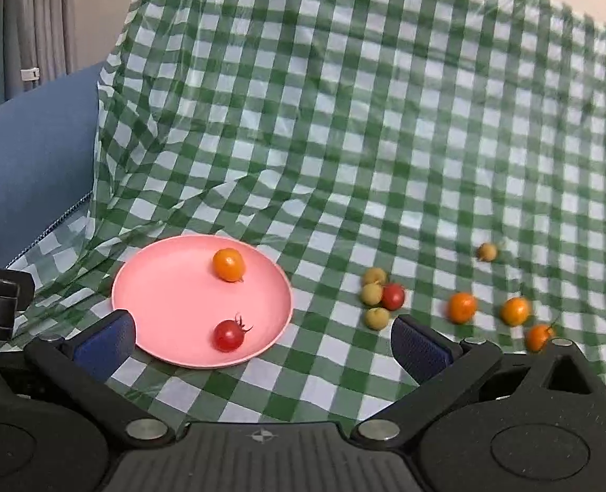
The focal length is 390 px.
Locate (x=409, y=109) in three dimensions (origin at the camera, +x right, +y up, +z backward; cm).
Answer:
(19.3, 23.9, -65.4)

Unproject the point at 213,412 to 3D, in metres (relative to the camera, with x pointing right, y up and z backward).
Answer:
(-0.079, -0.155, -0.334)

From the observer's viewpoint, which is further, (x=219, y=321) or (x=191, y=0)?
(x=191, y=0)

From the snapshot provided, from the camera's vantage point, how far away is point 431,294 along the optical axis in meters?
0.509

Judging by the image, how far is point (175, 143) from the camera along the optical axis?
24.97 inches

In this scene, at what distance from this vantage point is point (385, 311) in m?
0.445

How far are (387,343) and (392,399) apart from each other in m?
0.075

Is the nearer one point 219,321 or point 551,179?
point 219,321

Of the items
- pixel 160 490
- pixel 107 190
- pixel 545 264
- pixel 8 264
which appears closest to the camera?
pixel 160 490

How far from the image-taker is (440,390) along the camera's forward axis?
0.237ft

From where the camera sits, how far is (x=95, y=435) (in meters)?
0.051

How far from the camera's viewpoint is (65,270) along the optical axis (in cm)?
39.5

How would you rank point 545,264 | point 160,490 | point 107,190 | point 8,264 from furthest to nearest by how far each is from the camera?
point 545,264 > point 107,190 > point 8,264 > point 160,490

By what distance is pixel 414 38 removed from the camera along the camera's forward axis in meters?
0.627

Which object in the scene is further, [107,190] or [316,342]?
[107,190]

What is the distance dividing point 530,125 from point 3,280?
2.563 feet

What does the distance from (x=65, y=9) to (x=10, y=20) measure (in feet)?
0.849

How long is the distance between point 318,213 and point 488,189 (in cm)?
30.6

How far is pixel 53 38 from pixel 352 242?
970 millimetres

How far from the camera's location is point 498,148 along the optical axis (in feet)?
2.092

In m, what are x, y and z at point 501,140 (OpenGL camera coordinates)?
(0.367, 0.185, -0.637)

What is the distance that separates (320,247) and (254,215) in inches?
4.28

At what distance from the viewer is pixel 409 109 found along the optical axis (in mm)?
654
